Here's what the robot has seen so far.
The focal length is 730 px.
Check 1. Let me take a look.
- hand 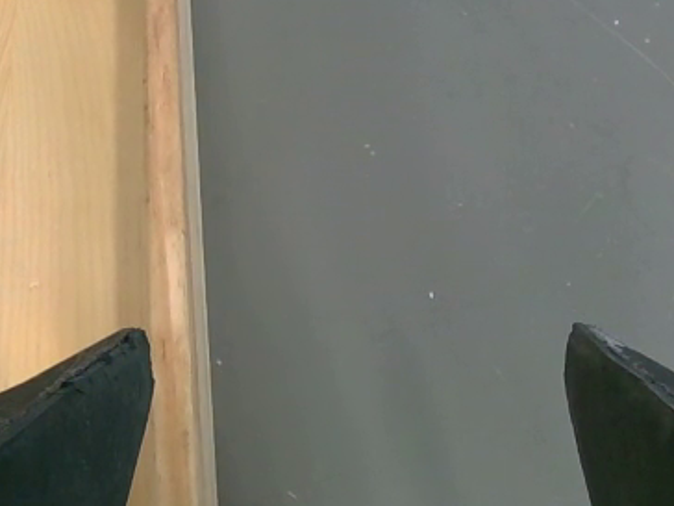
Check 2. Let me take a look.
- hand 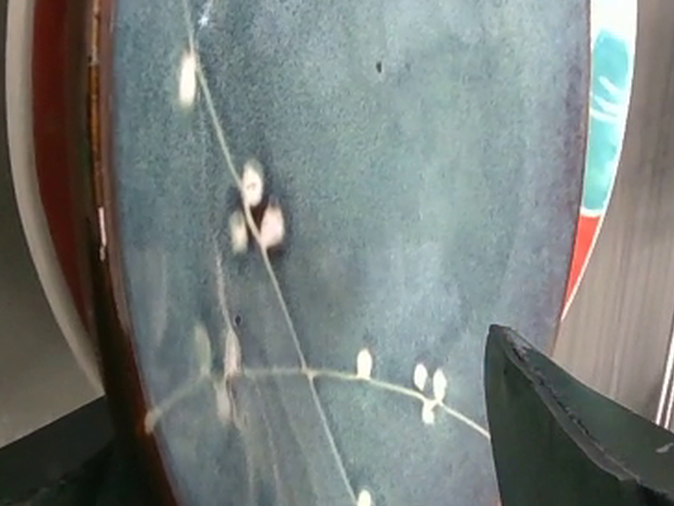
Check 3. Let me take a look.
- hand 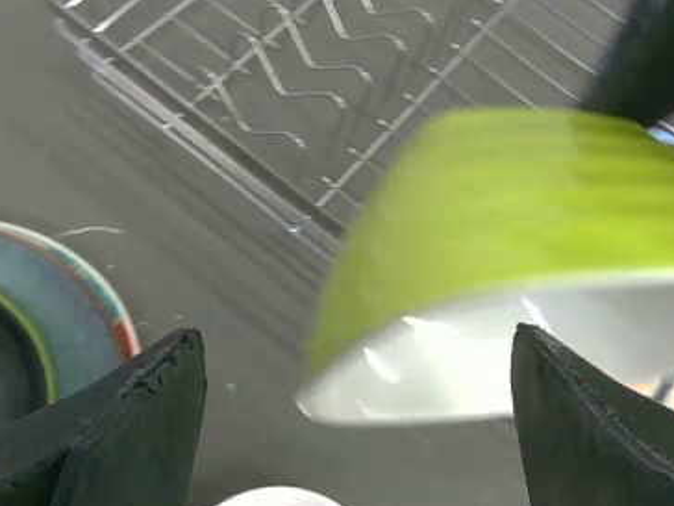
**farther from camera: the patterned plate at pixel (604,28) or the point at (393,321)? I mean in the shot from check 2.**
patterned plate at pixel (604,28)

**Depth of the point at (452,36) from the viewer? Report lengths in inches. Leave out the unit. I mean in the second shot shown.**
7.6

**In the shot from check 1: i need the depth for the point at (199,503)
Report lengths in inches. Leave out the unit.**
10.5

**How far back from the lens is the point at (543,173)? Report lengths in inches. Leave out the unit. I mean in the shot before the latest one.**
9.3

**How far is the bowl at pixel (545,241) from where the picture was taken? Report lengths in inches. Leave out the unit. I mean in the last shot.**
4.5

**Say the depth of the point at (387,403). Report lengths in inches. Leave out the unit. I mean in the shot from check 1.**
12.9

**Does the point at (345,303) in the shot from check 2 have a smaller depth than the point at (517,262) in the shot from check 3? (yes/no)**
No

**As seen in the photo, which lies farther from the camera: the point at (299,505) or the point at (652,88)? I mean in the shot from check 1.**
point at (652,88)

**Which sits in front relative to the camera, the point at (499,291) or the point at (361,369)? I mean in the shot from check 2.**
point at (361,369)

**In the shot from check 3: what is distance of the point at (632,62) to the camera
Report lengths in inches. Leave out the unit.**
5.8

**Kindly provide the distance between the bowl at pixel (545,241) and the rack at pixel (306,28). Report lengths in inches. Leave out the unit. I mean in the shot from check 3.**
17.9

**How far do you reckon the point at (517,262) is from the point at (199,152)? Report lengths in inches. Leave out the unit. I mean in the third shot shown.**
15.6

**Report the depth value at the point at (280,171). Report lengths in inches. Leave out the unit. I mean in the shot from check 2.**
5.7

